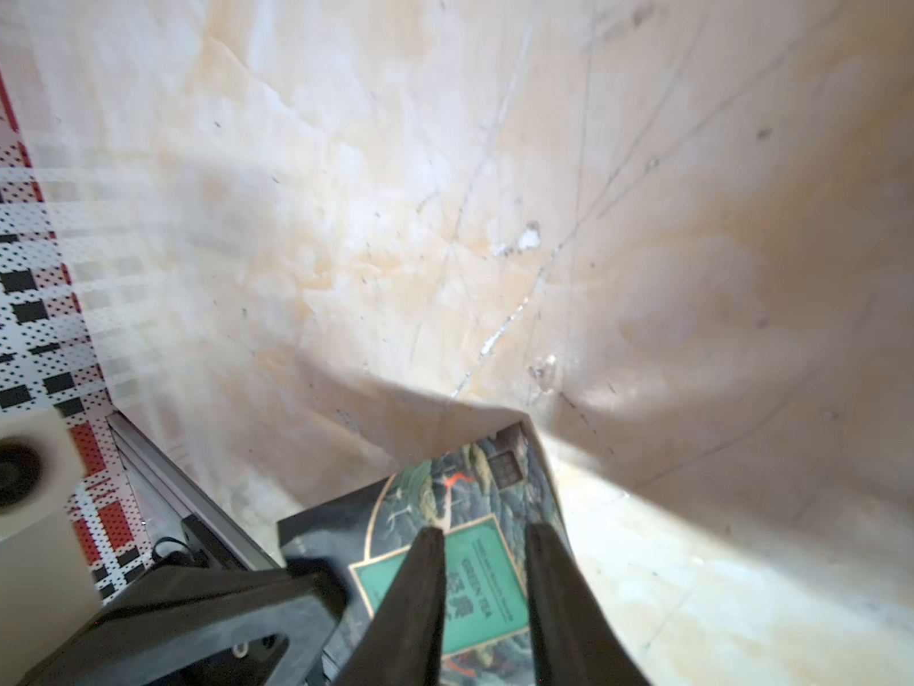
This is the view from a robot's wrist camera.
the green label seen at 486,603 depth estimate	109 millimetres.
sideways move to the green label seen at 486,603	Right: 2 millimetres.
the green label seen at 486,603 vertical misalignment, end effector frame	Down: 24 millimetres.
